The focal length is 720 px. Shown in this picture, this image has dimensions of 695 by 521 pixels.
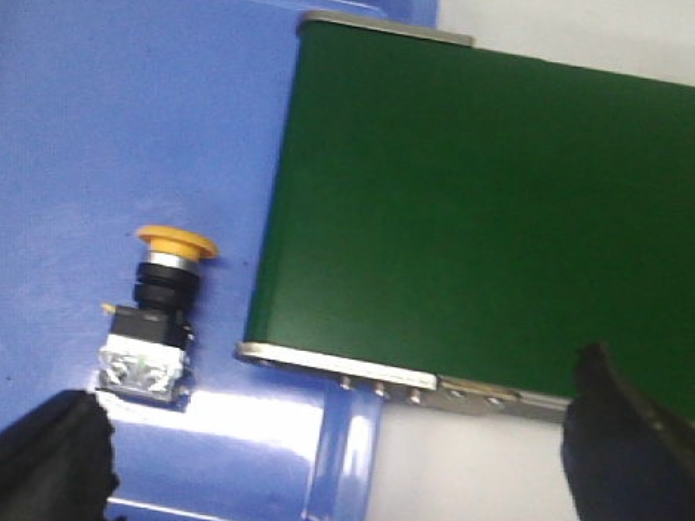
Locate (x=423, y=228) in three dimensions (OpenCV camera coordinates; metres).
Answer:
(0.032, -0.013, 0.306)

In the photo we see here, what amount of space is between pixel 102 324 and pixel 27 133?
0.362 feet

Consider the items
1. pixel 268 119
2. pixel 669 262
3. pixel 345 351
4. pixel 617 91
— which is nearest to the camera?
pixel 345 351

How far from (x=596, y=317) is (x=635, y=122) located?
0.093 meters

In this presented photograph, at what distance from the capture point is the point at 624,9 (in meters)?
0.423

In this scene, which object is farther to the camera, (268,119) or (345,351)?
(268,119)

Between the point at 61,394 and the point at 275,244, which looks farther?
the point at 275,244

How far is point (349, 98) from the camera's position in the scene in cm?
32.0

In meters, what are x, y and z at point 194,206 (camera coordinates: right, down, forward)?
(-0.078, -0.028, 0.370)

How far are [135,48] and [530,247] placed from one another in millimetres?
238

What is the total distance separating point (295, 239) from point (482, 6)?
0.203 meters

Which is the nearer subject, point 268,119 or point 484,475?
point 484,475

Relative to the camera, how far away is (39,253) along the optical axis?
0.357 meters

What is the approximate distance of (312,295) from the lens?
0.294 meters

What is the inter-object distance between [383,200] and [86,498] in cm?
22.4

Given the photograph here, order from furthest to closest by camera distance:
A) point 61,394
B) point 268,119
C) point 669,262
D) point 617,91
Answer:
point 268,119
point 617,91
point 669,262
point 61,394

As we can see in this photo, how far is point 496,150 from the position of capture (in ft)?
1.044

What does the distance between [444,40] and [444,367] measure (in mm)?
149

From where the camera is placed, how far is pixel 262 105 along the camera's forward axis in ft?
1.274

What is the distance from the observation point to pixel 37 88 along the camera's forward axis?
384mm

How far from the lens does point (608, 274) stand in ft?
1.001

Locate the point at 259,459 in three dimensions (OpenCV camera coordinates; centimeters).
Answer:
(-4.1, 9.2, 33.6)

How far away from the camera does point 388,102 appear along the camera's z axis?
0.321m
